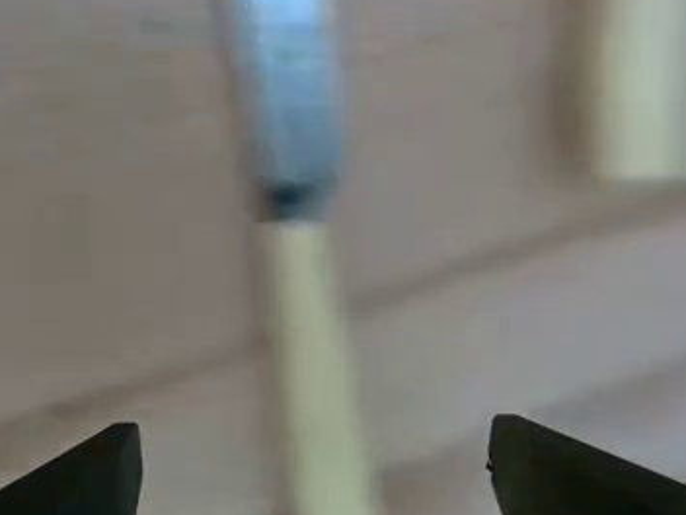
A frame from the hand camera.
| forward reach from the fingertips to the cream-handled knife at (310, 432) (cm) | 2.8 |
